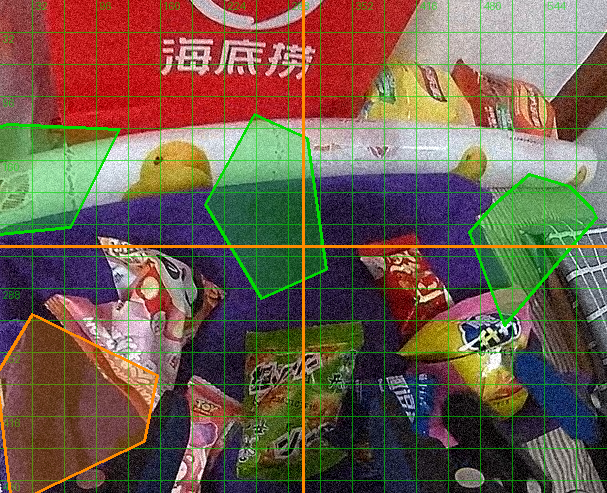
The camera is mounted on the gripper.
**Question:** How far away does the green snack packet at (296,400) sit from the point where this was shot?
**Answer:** 0.169 m.

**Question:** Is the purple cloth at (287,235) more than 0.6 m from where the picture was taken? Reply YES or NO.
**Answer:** NO.

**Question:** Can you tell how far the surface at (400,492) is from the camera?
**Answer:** 0.080 m.

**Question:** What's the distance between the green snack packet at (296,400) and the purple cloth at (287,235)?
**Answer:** 0.124 m.

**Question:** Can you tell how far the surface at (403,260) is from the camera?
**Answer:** 0.268 m.

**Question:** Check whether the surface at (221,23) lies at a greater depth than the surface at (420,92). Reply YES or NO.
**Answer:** NO.

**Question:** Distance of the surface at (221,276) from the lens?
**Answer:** 0.240 m.

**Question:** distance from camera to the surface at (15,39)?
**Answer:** 0.180 m.

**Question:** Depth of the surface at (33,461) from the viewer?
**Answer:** 0.129 m.

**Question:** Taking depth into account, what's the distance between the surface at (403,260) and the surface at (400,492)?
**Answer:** 0.199 m.

